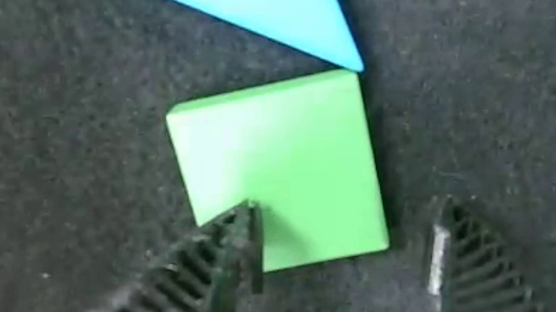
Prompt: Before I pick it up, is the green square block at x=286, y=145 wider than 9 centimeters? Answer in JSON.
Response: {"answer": false}

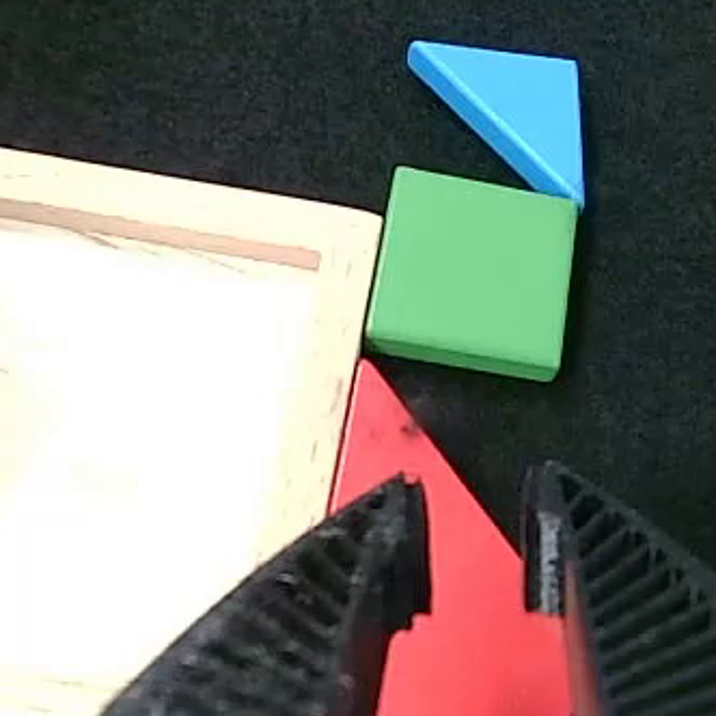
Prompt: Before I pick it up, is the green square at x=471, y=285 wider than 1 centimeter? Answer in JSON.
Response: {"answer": true}

